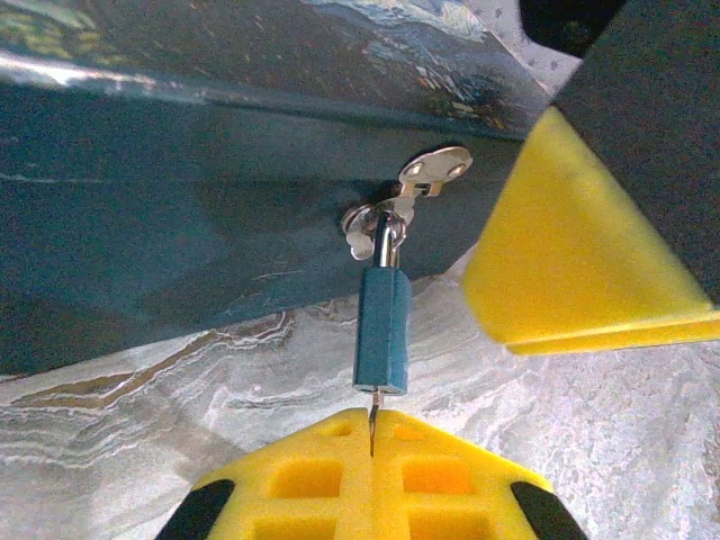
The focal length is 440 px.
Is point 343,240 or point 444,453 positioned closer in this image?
point 444,453

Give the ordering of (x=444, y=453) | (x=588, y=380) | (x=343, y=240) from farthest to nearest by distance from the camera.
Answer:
(x=588, y=380) > (x=343, y=240) > (x=444, y=453)

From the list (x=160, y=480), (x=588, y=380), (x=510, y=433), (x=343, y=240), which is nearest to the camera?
(x=160, y=480)

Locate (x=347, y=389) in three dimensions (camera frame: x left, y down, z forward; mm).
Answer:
(3, 35, 131)

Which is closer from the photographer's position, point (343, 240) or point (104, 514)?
point (104, 514)

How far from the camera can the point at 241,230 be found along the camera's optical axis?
0.091 metres

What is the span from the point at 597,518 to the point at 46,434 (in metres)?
0.170

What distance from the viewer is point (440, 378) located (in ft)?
0.506

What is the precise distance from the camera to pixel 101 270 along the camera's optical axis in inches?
3.20

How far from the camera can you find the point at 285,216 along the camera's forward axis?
0.312 ft

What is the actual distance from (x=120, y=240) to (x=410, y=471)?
63 mm

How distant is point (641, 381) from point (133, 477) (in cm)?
24.2

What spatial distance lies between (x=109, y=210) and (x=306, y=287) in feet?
0.216

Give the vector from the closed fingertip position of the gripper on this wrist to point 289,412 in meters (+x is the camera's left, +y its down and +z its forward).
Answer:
(0.020, 0.003, 0.024)

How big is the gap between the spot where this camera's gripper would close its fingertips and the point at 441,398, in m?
0.062

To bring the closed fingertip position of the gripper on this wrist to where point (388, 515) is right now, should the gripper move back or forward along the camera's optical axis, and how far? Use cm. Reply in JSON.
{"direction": "back", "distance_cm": 3.7}

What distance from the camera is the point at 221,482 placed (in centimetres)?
6.4

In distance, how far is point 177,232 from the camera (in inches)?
3.23

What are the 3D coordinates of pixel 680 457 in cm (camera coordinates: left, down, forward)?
(-15.2, 8.8, 20.6)

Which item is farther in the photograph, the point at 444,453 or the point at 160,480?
the point at 160,480

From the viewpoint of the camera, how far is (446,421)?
14.4cm

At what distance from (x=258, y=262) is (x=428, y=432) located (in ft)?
0.180

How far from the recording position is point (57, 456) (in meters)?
0.086

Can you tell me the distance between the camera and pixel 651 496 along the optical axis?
0.579 ft

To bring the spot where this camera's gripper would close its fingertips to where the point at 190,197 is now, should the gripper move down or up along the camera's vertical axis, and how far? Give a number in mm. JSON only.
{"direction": "up", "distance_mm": 47}

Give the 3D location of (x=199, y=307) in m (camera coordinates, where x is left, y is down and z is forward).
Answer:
(0.039, 0.009, 0.108)

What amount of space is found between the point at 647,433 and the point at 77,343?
0.232 meters
